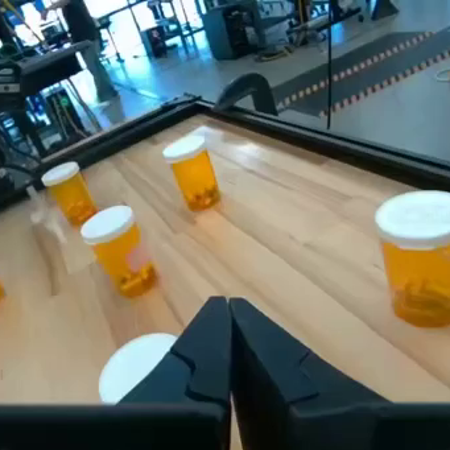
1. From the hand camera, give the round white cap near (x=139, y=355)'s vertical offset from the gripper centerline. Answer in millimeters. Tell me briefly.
Just 68 mm down.
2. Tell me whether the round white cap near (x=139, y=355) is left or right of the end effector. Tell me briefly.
Going by the photo, left.
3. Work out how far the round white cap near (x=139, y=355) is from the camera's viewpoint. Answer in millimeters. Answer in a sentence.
It's roughly 204 mm from the lens.
